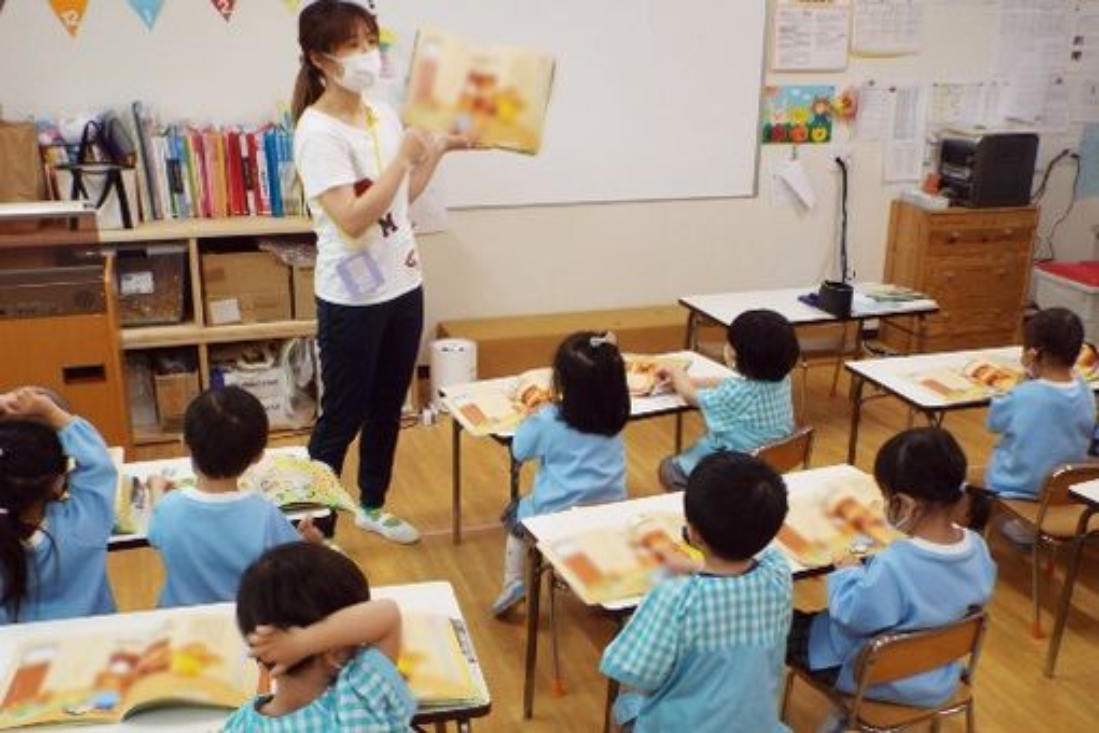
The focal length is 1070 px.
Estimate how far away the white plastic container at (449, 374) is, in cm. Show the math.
Opposite edges: (435, 339), (435, 405)
Physical span ~ 30.3 cm
Apparent span = 405 - 339 = 66 px
Distance from the camera = focal length * physical span / apparent span = 1070 * 30.3 / 66 = 491.2 cm
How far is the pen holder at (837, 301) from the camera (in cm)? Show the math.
Opposite edges: (837, 280), (837, 318)
Physical span ~ 15.3 cm
Apparent span = 318 - 280 = 38 px
Distance from the camera = focal length * physical span / apparent span = 1070 * 15.3 / 38 = 430.8 cm
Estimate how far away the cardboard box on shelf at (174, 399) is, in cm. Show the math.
Opposite edges: (177, 373), (177, 432)
Physical span ~ 25.3 cm
Apparent span = 432 - 373 = 59 px
Distance from the camera = focal length * physical span / apparent span = 1070 * 25.3 / 59 = 458.8 cm
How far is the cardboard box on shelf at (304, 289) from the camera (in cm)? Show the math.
Opposite edges: (302, 266), (305, 320)
Physical span ~ 22.9 cm
Apparent span = sqrt((305 - 302)**2 + (320 - 266)**2) = 54 px
Distance from the camera = focal length * physical span / apparent span = 1070 * 22.9 / 54 = 453.8 cm
